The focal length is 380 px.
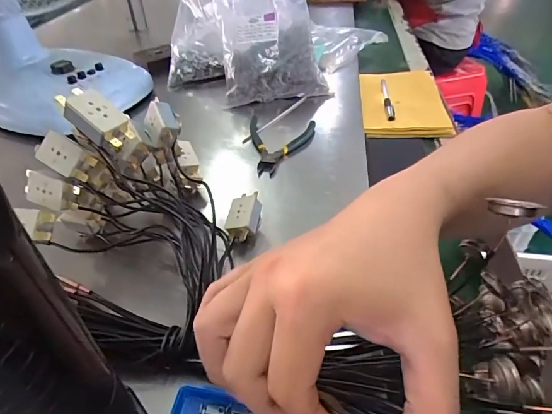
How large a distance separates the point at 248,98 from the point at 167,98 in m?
0.176

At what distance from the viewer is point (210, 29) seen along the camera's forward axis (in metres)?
0.673

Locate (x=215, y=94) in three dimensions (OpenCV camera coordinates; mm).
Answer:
(-108, -201, 679)

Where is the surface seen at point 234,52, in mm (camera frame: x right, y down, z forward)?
(-63, -237, 584)

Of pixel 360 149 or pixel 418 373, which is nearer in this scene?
pixel 418 373

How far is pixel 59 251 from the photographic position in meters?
0.396

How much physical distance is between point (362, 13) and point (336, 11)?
25.6cm

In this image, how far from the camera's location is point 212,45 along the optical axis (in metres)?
0.695

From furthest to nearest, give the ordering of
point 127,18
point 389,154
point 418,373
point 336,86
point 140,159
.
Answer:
point 127,18, point 336,86, point 389,154, point 140,159, point 418,373

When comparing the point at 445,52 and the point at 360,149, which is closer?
the point at 360,149

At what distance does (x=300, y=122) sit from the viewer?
657mm

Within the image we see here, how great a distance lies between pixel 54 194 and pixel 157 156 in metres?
0.095

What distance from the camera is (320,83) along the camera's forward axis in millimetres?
620

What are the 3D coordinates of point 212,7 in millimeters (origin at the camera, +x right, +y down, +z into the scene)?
(-109, -341, 651)

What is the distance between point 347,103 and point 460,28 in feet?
3.241

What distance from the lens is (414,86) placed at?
0.682 meters

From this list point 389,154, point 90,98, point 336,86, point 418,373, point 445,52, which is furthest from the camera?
point 445,52

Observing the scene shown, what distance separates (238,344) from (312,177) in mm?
560

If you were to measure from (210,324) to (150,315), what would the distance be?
278mm

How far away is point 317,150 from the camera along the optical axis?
682 mm

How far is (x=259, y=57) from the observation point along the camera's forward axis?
58.3cm

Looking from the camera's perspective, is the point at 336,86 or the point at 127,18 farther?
the point at 127,18

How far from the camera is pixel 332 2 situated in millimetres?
1096
